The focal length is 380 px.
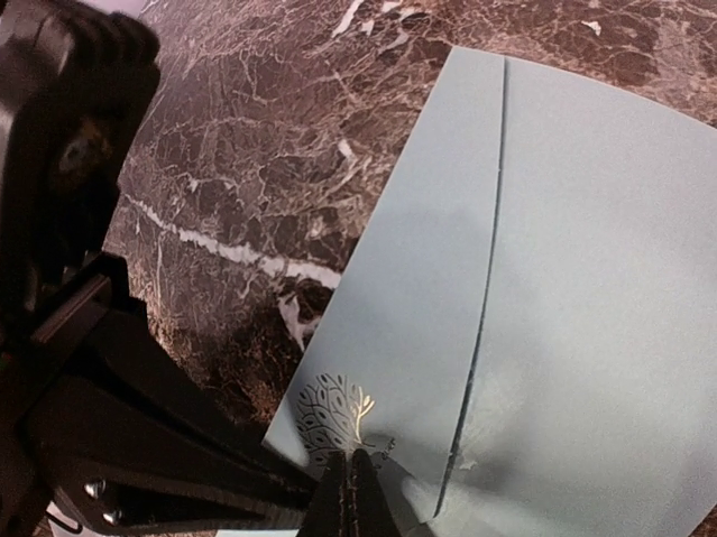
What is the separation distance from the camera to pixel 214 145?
0.165 meters

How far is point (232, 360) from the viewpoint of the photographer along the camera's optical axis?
0.136 m

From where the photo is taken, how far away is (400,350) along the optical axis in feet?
0.310

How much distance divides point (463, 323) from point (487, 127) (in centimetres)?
4.9

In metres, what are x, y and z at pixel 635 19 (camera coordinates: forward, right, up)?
(0.065, 0.070, 0.062)

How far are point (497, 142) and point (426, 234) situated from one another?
1.15 inches

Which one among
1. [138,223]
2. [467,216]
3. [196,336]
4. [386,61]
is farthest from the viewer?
[138,223]

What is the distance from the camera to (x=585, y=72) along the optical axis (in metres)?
0.074

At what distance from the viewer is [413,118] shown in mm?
102

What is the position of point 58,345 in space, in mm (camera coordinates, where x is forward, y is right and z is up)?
(75, -75, -20)

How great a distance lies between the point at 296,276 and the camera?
121 mm

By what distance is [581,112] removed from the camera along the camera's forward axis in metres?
0.074

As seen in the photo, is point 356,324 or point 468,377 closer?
point 468,377

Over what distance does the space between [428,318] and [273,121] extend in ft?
0.323

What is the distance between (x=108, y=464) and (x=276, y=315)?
0.237ft

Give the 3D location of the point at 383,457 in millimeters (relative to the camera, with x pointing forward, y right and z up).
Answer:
(92, 7, -49)

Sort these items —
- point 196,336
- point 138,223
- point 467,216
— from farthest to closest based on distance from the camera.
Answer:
point 138,223 → point 196,336 → point 467,216

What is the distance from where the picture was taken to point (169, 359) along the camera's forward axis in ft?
0.307

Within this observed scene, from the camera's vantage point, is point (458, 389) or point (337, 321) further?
point (337, 321)

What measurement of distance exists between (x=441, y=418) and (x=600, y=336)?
4.1 cm

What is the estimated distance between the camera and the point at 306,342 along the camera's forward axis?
11.6 centimetres

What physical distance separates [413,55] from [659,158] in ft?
0.248
